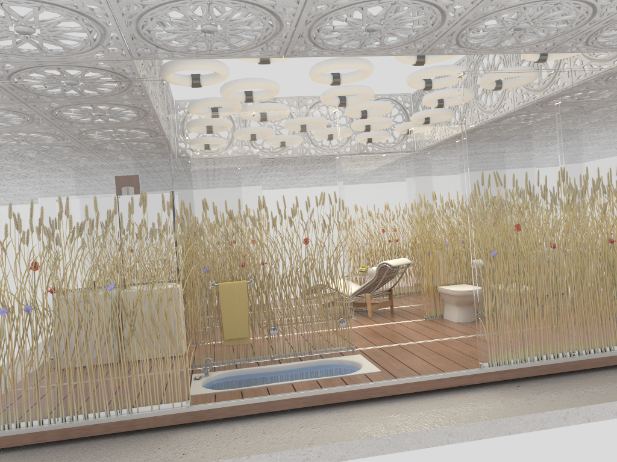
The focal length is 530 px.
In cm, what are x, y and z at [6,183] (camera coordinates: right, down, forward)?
(-225, -35, 398)

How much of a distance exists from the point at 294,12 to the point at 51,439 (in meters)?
3.59

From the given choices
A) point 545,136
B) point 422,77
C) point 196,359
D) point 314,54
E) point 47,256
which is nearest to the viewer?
point 47,256

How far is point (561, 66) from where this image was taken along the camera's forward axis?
6.53 metres

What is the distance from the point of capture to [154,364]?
415 centimetres

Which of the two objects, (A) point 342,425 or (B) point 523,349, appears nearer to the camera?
(A) point 342,425

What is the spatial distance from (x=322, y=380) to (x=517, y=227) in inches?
86.2

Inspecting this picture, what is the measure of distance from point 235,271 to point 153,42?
2429 millimetres

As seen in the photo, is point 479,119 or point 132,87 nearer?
point 132,87

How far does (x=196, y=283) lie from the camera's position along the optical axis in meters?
5.44

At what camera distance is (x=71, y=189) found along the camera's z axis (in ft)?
13.3

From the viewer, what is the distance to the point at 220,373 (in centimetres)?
520

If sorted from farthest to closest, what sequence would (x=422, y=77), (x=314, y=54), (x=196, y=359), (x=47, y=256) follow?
(x=422, y=77)
(x=196, y=359)
(x=314, y=54)
(x=47, y=256)

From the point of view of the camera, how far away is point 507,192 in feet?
15.4

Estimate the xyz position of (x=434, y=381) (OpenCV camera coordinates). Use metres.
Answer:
(1.08, 1.29, 4.58)

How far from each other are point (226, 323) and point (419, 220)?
3.13 m

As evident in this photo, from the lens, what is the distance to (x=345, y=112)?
7.95 m

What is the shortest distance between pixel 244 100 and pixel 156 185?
283cm

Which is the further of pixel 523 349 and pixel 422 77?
pixel 422 77

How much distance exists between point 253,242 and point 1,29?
2887mm

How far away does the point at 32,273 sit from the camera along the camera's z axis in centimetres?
400

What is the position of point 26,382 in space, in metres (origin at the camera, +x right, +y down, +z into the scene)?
(-2.10, 1.14, 3.99)

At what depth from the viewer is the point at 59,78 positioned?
4.60 m
